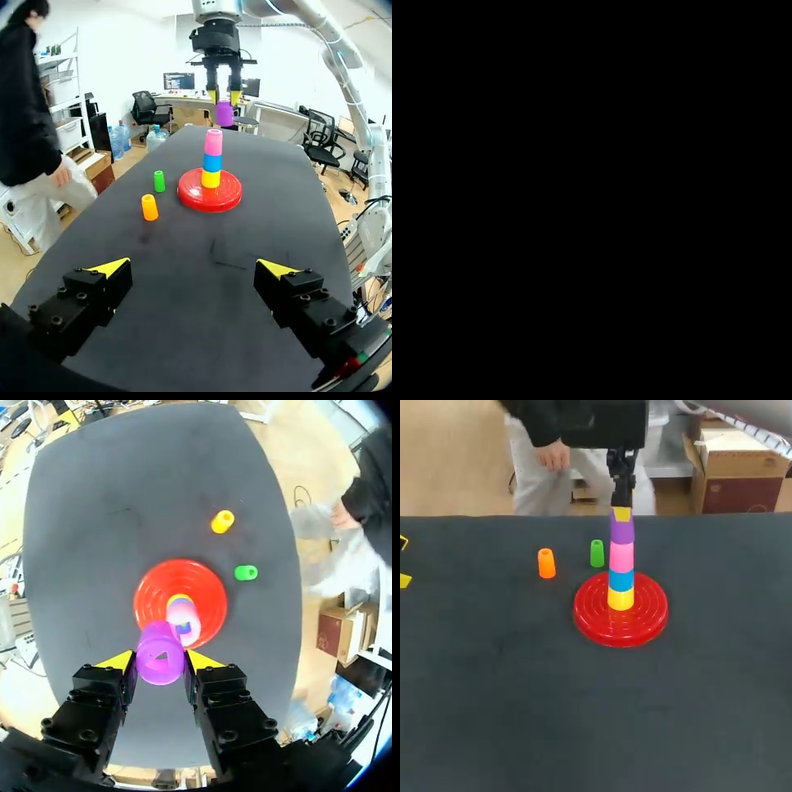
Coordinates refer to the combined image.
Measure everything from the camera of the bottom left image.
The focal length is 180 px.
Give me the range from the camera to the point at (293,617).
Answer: About 35.5 cm.
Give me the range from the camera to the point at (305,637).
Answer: About 119.9 cm.
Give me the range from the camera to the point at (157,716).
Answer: About 35.4 cm.
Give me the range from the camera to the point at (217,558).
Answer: About 33.1 cm.
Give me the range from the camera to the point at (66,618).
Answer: About 31.4 cm.
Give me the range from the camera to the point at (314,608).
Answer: About 116.9 cm.
